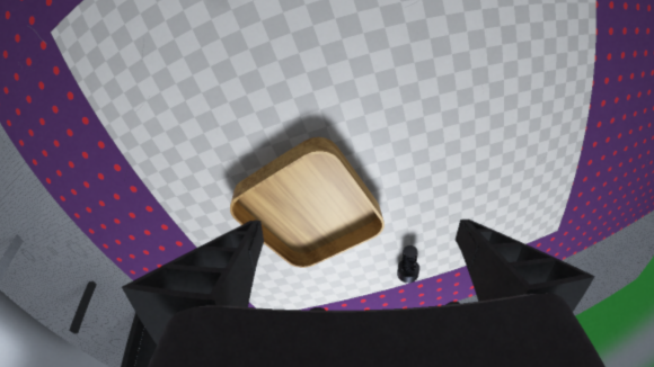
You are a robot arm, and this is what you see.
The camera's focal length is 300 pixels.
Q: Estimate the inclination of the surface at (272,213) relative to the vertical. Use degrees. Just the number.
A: 90
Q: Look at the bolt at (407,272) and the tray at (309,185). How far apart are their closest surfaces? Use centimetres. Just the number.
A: 4.8
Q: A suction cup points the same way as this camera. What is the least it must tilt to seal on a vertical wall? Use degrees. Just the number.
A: 52
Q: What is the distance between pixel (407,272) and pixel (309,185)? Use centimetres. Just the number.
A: 14.8
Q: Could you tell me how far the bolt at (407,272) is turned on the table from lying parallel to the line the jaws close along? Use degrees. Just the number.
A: 83
